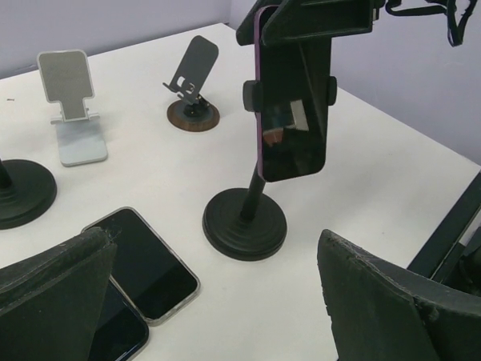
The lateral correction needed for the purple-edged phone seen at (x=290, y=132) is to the right.
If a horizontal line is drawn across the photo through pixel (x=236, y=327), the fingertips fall above it.
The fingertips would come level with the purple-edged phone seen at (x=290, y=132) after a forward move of 6.2 inches.
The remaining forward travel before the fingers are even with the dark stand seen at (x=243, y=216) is 7.3 inches.
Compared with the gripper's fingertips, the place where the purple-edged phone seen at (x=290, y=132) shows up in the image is higher.
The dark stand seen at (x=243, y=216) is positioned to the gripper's right.
